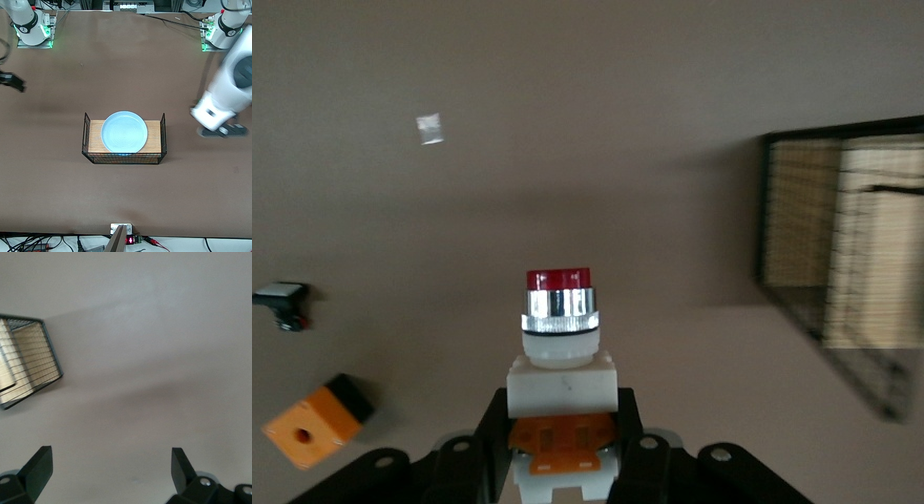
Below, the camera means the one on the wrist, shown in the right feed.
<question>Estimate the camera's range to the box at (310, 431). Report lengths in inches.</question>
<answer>About 19.0 in.</answer>
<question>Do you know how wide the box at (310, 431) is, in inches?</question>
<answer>About 2.9 in.</answer>
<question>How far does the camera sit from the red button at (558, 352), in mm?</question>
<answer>About 145 mm.</answer>
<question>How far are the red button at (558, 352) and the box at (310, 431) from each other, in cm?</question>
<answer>About 50.1 cm.</answer>
